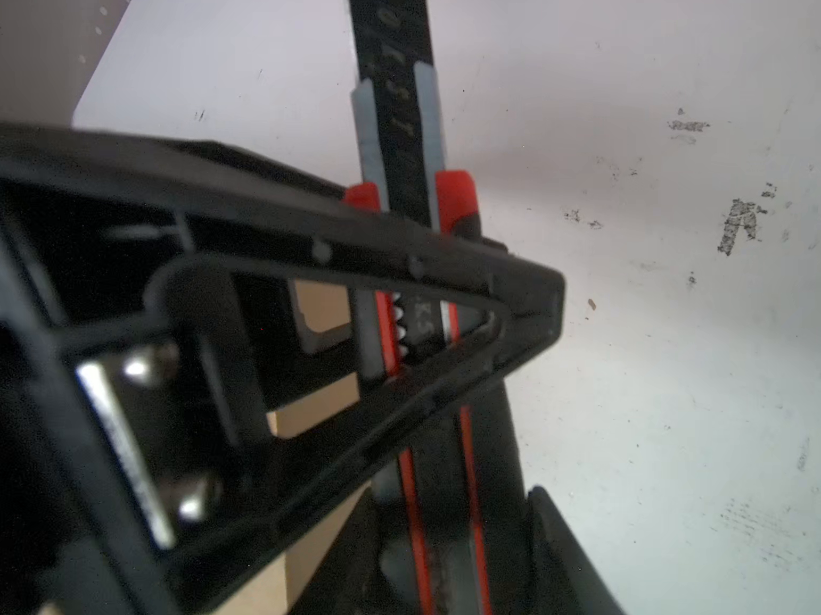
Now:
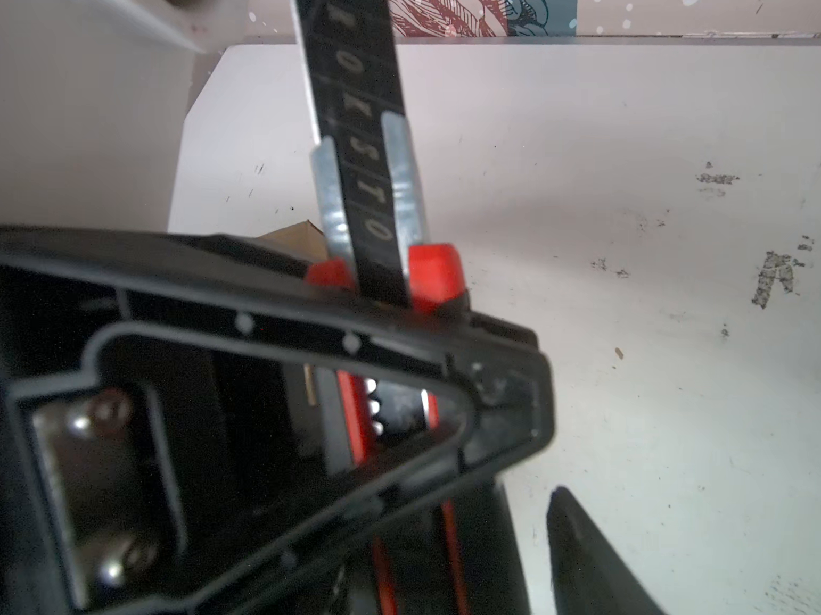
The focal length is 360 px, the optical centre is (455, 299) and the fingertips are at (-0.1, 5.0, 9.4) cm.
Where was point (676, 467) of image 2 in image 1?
[644, 409]
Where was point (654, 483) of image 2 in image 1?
[623, 425]
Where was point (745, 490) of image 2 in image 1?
[705, 426]
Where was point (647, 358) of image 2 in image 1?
[618, 308]
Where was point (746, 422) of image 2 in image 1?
[708, 364]
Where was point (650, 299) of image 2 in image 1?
[622, 250]
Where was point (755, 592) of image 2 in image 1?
[712, 515]
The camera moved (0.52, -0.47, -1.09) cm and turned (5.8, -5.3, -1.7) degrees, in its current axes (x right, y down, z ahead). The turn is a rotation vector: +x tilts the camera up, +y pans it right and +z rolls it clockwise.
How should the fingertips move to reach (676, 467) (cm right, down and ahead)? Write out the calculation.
Match in image 1: (644, 409)
Lens distortion: small
With the camera's turn undone = (644, 409) rotated by (-5.8, 5.3, 1.7) degrees = (693, 465)
Shift in x = 693 - 676 = 17 px
Pixels from centre = 693 - 455 = 238 px
Depth = (focal length * move right - pixels from centre * move ahead) / shift = (360 * 0.52 - 238 * (-1.09)) / 17 = (187.2 - (-259.42)) / 17 = 446.62 / 17 = 26.3 cm
Right of the camera: about 16.3 cm
Down from the camera: about 11.5 cm
Offset = (right, down, depth) - fingertips = (16.3, 11.5, 26.3) - (-0.1, 5.0, 9.4) = (16.4, 6.5, 16.9) cm
Between the fingers? no
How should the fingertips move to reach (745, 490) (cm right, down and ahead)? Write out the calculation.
Match in image 1: (705, 426)
Lens distortion: small
With the camera's turn undone = (705, 426) rotated by (-5.8, 5.3, 1.7) degrees = (766, 489)
Shift in x = 766 - 745 = 21 px
Pixels from centre = 766 - 455 = 311 px
Depth = (focal length * move right - pixels from centre * move ahead) / shift = (360 * 0.52 - 311 * (-1.09)) / 21 = (187.2 - (-338.99)) / 21 = 526.19 / 21 = 25.1 cm
Right of the camera: about 20.4 cm
Down from the camera: about 12.6 cm
Offset = (right, down, depth) - fingertips = (20.4, 12.6, 25.1) - (-0.1, 5.0, 9.4) = (20.5, 7.6, 15.7) cm
Between the fingers? no
